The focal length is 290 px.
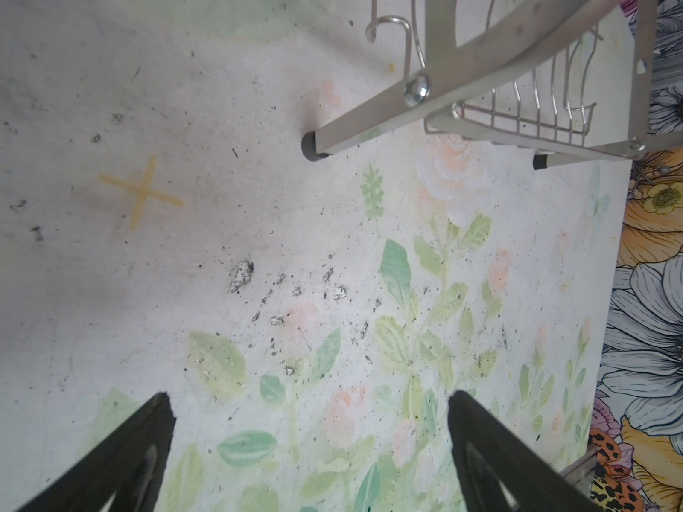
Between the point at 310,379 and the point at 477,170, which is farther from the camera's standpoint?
the point at 477,170

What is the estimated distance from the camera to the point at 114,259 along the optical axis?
116 mm

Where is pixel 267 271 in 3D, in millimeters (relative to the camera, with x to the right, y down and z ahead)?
(-43, 8, 161)

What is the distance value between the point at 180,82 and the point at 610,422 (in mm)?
912

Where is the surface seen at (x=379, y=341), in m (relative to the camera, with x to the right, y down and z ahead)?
(0.027, 0.060, 0.224)

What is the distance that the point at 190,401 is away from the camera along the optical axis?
142 mm

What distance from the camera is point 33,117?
0.095 metres

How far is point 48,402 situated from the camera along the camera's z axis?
0.107 m

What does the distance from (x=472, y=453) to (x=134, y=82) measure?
18.0 cm

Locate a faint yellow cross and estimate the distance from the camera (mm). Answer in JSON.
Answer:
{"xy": [141, 193], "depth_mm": 120}

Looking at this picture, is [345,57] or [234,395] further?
[345,57]

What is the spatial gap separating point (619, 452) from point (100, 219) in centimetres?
92.8

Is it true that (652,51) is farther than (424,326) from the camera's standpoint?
Yes

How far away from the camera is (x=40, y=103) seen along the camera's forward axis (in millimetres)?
96

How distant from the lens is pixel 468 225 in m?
0.285

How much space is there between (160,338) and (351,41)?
196mm

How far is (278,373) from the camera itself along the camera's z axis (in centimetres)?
17.2

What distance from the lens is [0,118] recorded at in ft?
0.295
